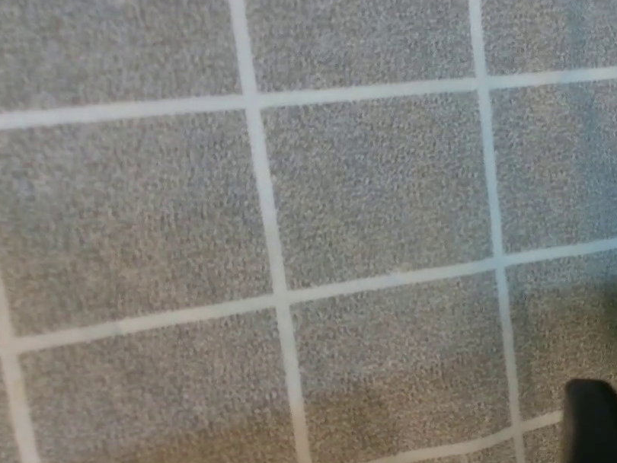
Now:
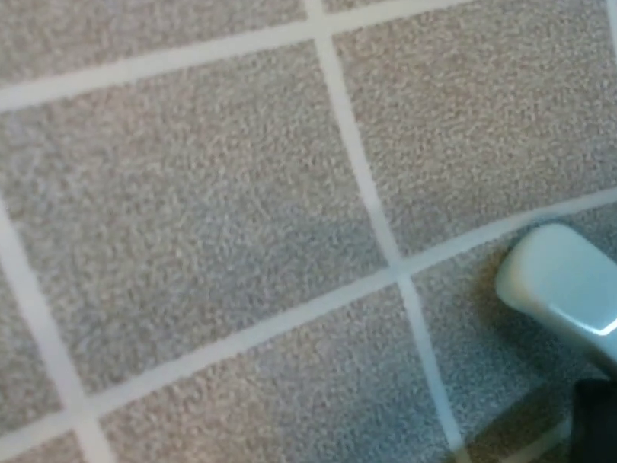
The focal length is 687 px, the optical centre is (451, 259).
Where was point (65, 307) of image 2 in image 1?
out of view
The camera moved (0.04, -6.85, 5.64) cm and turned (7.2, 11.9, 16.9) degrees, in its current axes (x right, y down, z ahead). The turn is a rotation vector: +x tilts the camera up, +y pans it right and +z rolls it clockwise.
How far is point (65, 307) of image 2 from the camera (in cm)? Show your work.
Match in image 1: out of view, so can't triangulate
Depth ~ 8.2 cm
